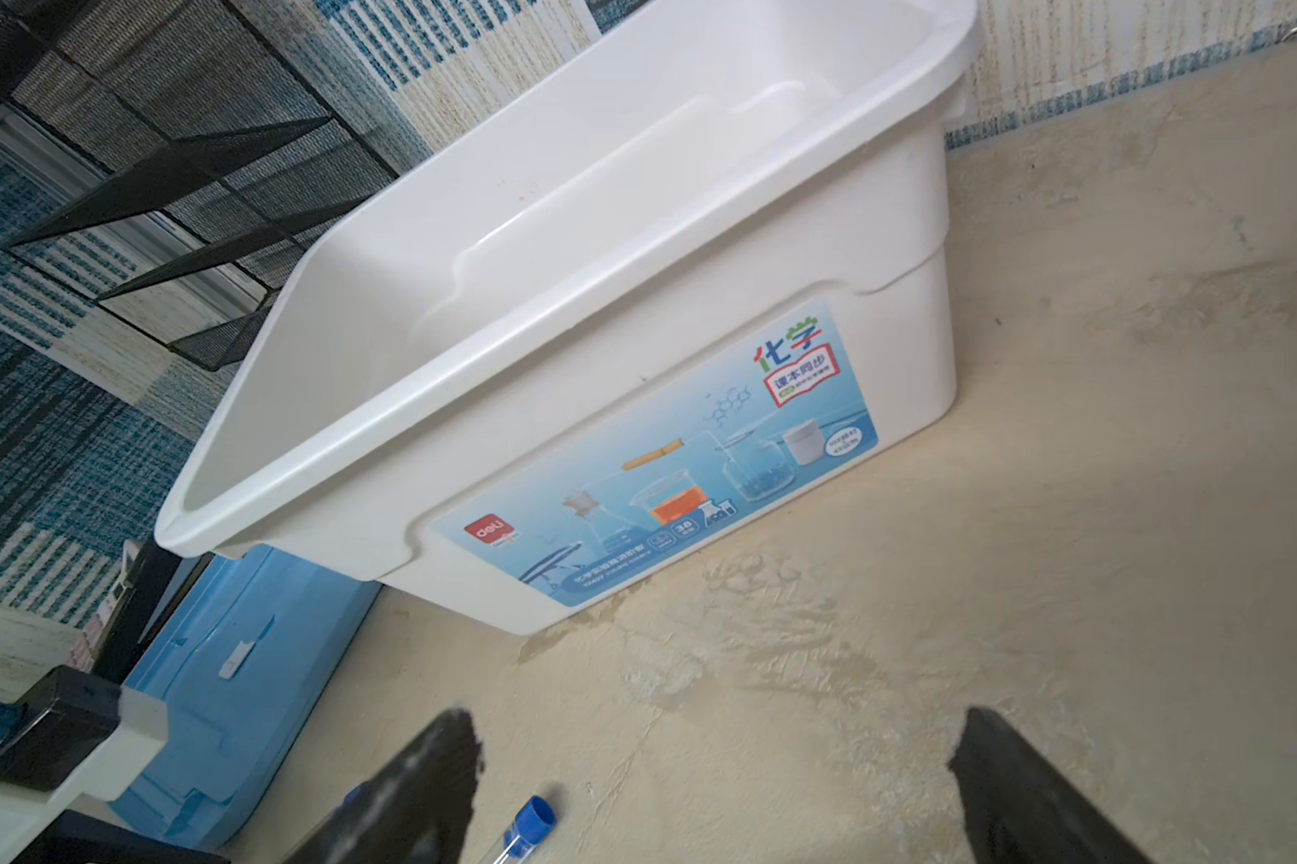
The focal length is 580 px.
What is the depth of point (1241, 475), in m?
0.222
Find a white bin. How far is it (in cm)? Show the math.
Position in the image: (547, 351)
Edges: (303, 557), (960, 91)
Span in the image = sqrt((960 - 303)**2 + (557 - 91)**2) = 805 px
Physical span ~ 28.1 cm
Distance = focal length * physical span / span in the image = 580 * 28.1 / 805 = 20.2 cm
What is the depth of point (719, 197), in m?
0.163
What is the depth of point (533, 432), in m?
0.214
